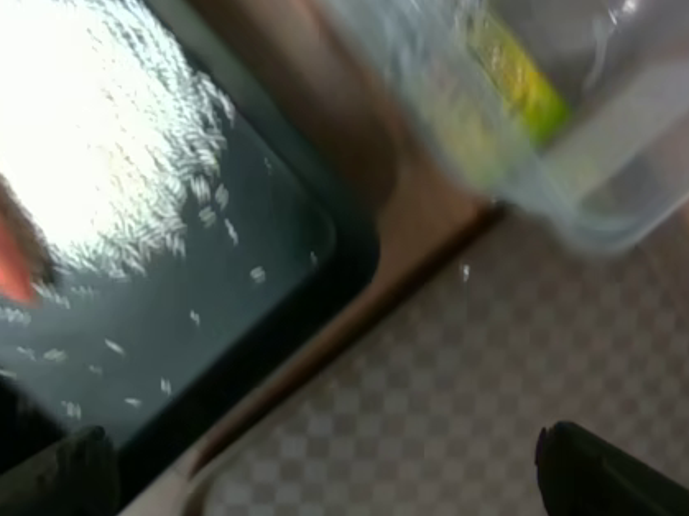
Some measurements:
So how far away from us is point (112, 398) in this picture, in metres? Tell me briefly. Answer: Measured from the camera, point (112, 398) is 0.240 m away.
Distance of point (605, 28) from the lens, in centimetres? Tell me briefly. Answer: Point (605, 28) sits 26.6 cm from the camera.
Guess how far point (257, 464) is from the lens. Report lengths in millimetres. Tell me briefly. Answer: Relative to the camera, point (257, 464) sits at a depth of 261 mm.
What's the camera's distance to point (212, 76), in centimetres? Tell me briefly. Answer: Seen from the camera, point (212, 76) lies at a depth of 22.7 cm.
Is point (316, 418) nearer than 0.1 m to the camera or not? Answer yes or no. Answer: no
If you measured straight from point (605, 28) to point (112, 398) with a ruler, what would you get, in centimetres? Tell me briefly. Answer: The actual distance between point (605, 28) and point (112, 398) is close to 29.5 cm.
